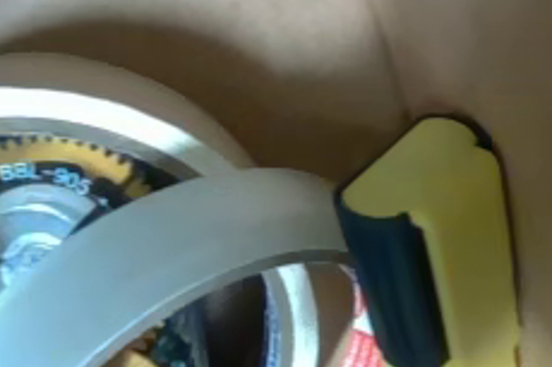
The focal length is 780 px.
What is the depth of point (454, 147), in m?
0.110
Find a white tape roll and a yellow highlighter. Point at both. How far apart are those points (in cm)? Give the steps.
White tape roll: pixel (250, 217), depth ≈ 10.2 cm
Yellow highlighter: pixel (421, 205), depth ≈ 10.4 cm
Offset across the image ≈ 2.2 cm
Depth offset = 10.4 - 10.2 = 0.2 cm
Distance = √(offset across the image² + depth offset²) = √(2.2² + 0.2²) = 2.2 cm
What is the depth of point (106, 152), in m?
0.118
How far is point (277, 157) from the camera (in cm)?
14.5
